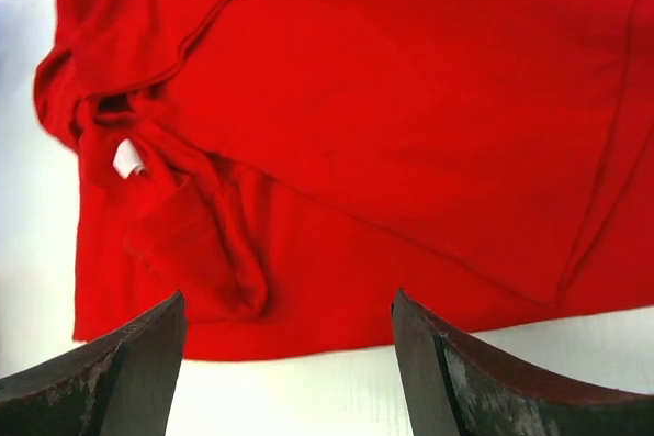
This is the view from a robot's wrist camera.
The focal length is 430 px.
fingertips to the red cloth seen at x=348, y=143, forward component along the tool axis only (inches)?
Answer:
4.2 in
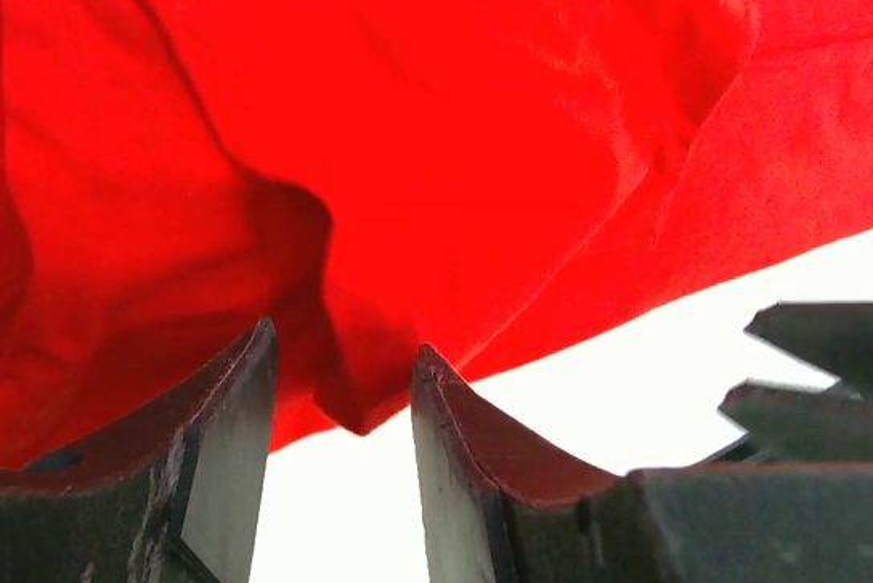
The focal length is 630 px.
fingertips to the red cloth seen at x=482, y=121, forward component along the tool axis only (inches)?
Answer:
2.3 in
